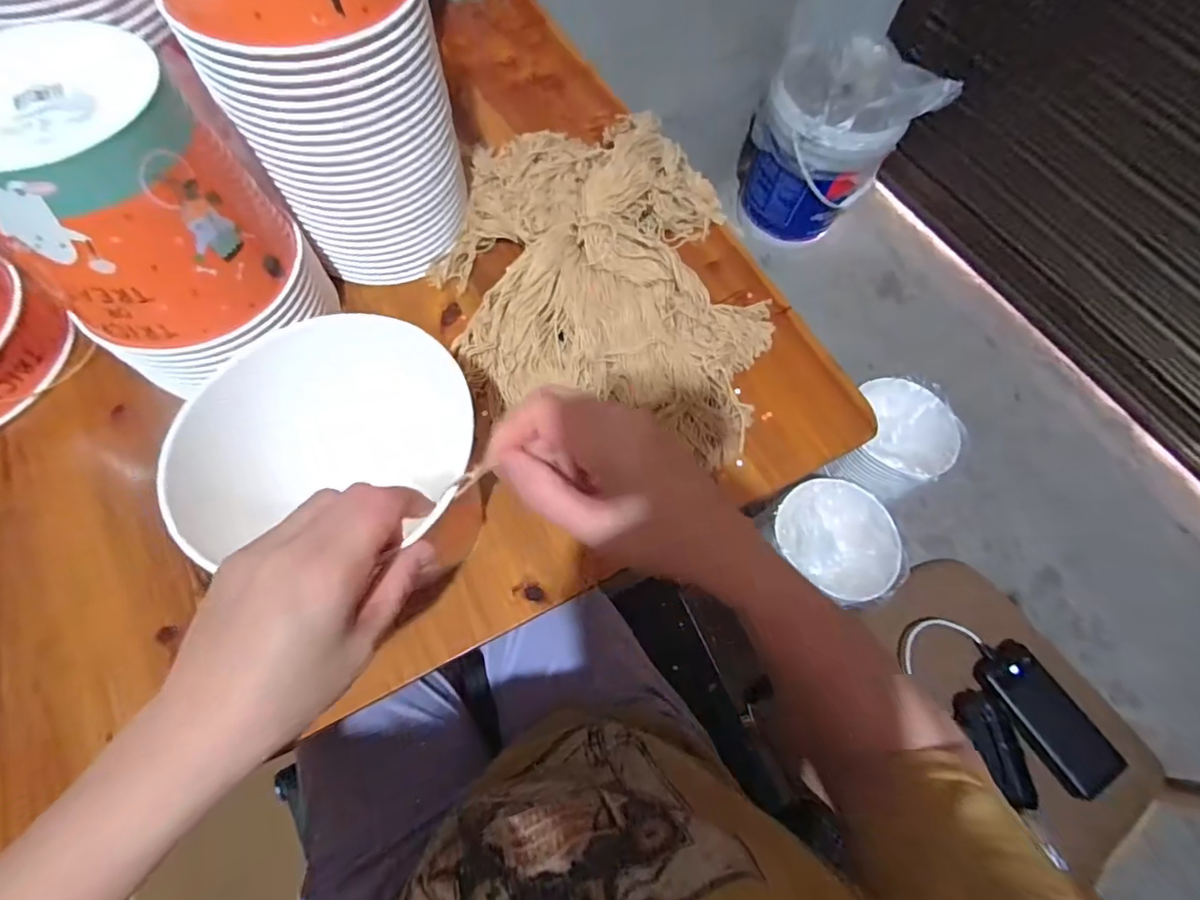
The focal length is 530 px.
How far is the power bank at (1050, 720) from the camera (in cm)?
62.8
